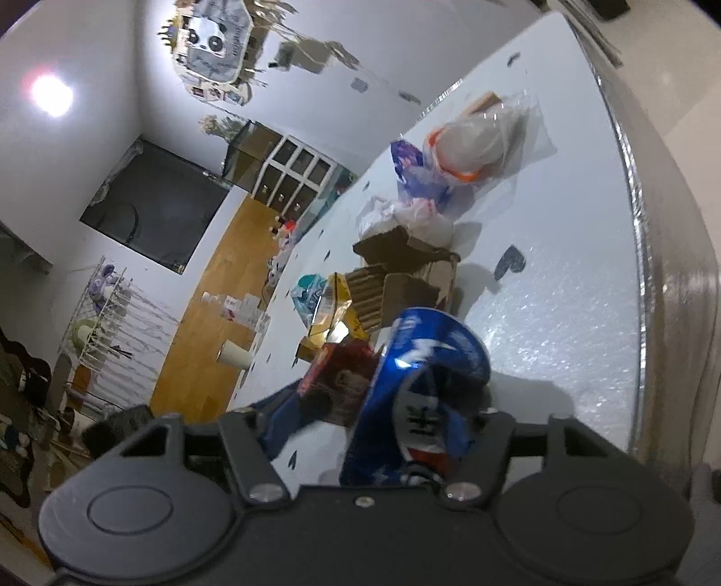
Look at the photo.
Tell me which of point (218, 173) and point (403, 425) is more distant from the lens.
point (218, 173)
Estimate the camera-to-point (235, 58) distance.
98.6 centimeters
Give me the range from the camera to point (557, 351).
14.9 centimeters
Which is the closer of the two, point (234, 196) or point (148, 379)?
point (148, 379)
